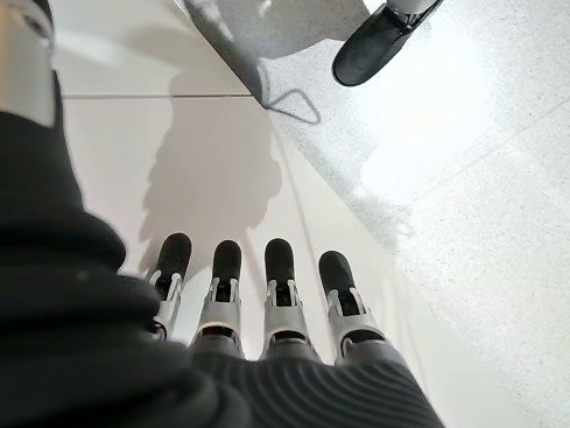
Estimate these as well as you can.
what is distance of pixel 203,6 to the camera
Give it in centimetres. around 55.7 cm
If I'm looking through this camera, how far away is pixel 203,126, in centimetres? around 27.7 cm
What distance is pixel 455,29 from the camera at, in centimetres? around 53.8 cm
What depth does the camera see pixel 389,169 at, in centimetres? around 60.2 cm
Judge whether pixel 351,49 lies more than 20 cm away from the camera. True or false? true
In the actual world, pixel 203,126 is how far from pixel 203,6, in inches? around 15.5 in
